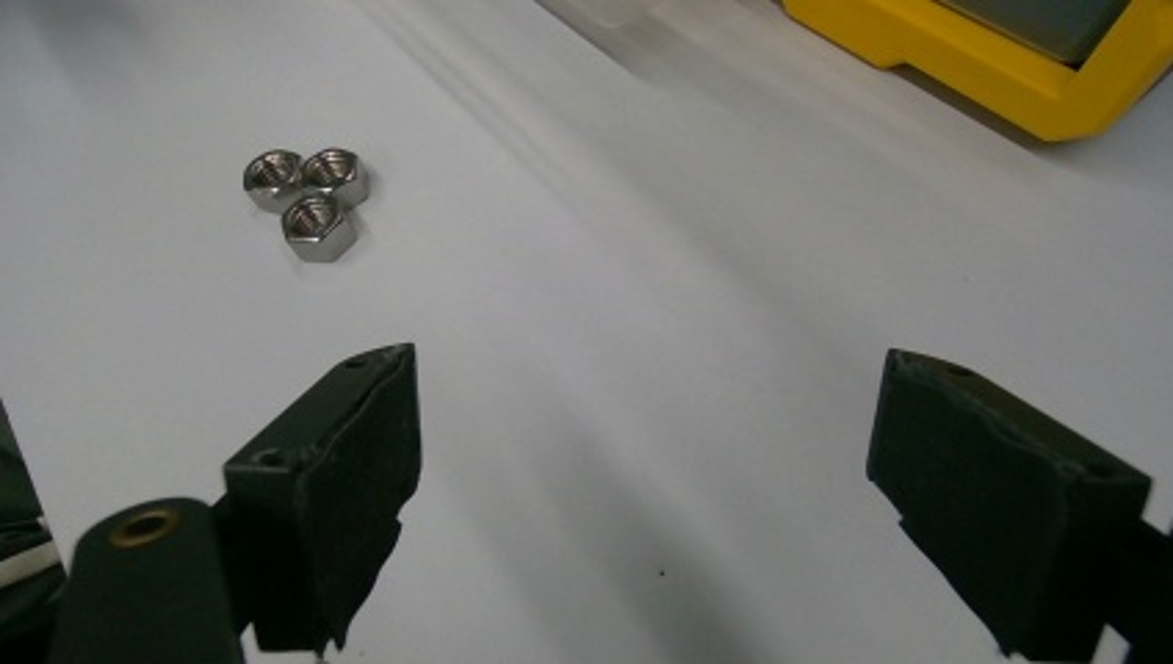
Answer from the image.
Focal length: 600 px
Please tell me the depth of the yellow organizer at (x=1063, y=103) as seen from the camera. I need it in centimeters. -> 19.7 centimeters.
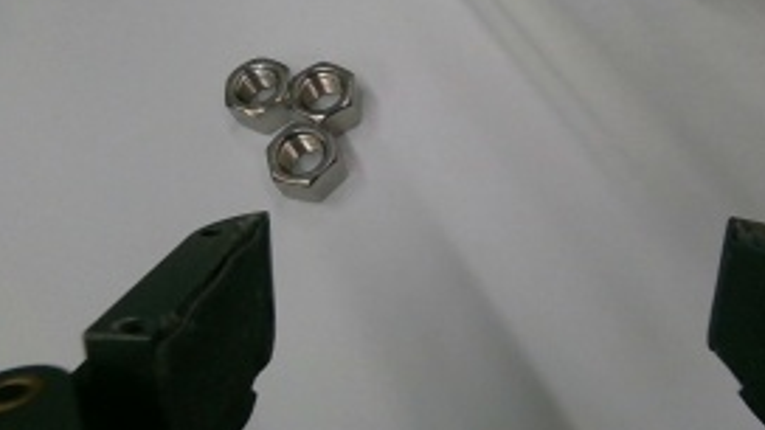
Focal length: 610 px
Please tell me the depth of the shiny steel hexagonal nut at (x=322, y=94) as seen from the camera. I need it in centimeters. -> 20.1 centimeters.
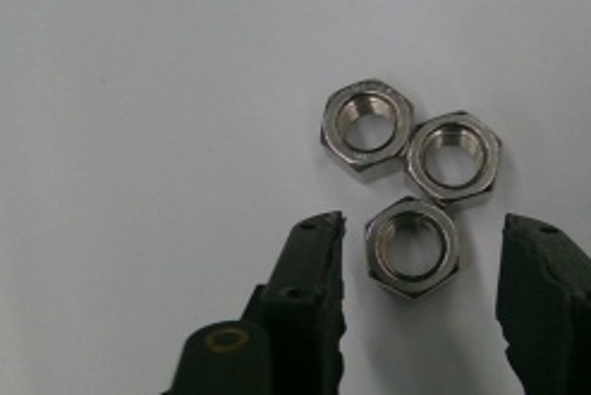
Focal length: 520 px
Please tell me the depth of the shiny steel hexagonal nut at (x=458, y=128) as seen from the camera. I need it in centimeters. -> 12.1 centimeters.
